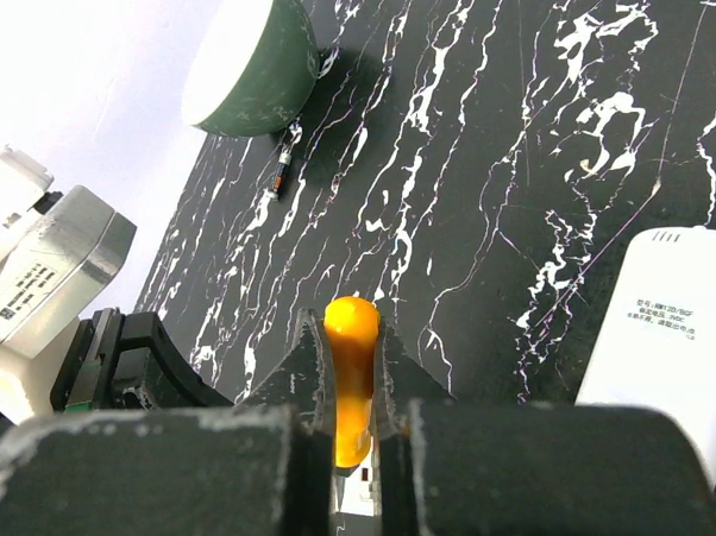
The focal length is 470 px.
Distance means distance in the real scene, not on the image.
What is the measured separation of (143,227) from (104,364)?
0.514 m

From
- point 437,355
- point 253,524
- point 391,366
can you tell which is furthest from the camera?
point 437,355

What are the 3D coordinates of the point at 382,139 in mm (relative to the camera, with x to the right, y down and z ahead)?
(17, -91, 330)

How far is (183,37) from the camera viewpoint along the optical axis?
60.9cm

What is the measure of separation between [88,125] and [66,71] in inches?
2.45

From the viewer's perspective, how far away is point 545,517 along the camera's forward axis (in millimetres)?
30

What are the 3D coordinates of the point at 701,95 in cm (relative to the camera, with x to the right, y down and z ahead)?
(13.8, -6.9, 18.3)

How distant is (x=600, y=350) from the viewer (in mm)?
165

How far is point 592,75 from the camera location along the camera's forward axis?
0.222m

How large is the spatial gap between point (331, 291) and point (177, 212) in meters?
0.367

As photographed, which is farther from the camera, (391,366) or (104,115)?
(104,115)

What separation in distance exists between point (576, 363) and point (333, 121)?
0.279m

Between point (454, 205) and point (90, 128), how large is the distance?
515mm

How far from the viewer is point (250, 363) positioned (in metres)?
0.367

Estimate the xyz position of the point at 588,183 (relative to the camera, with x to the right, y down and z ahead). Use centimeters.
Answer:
(10.4, -3.8, 20.7)

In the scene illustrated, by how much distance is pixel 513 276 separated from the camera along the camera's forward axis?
0.220m

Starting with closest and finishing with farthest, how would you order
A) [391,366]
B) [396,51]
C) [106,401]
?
1. [391,366]
2. [106,401]
3. [396,51]

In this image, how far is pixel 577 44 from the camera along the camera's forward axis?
0.767 feet

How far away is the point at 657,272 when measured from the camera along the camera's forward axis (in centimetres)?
15.7

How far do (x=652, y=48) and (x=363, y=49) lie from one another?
0.240 m

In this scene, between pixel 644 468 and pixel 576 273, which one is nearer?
pixel 644 468

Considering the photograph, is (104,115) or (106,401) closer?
(106,401)

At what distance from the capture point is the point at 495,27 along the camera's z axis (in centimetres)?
28.1
